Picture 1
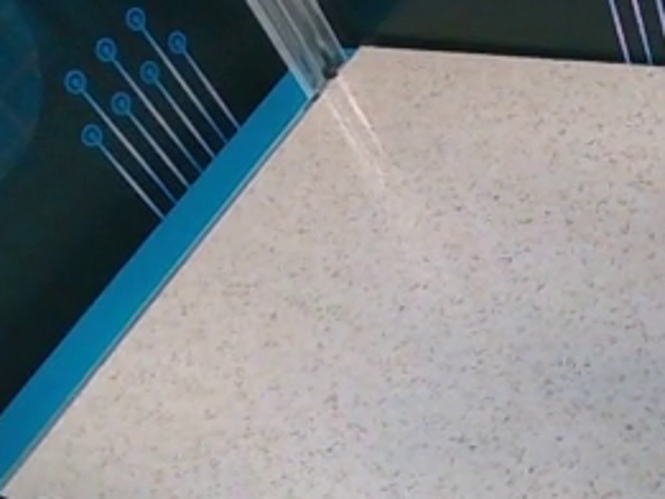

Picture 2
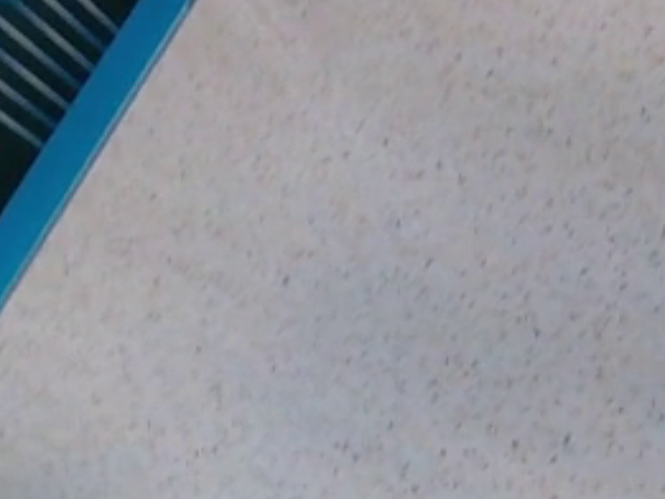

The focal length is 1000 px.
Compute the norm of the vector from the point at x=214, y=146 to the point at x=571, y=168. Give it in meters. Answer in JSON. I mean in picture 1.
{"answer_m": 0.356}
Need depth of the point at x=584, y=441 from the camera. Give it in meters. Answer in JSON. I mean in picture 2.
{"answer_m": 0.469}
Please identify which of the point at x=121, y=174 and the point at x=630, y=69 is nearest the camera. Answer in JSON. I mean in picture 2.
{"answer": "point at x=630, y=69"}
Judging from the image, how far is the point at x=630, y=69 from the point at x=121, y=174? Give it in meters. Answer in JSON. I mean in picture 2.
{"answer_m": 0.367}
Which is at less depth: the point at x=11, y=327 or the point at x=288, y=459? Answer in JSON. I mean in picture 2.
{"answer": "point at x=288, y=459"}
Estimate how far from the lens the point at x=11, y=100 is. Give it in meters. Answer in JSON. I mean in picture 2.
{"answer_m": 0.791}
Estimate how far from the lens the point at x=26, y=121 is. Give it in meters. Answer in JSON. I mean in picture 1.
{"answer_m": 0.786}
